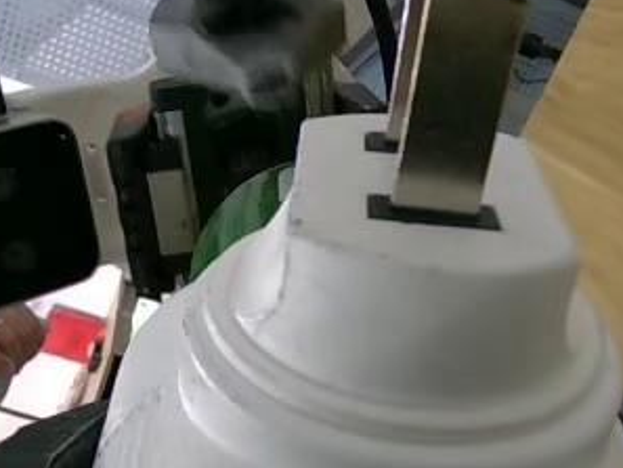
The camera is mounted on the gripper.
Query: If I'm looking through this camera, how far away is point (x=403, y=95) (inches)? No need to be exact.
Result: It's roughly 3 inches from the lens.
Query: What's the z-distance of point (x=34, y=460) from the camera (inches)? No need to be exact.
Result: Close to 3 inches.
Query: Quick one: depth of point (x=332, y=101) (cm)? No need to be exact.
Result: Maybe 20 centimetres.
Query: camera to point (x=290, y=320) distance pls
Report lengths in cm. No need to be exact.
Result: Estimated at 6 centimetres.
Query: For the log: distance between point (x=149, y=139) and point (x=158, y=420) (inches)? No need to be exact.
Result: Straight line: 6 inches.
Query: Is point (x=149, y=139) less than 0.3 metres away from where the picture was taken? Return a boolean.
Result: True
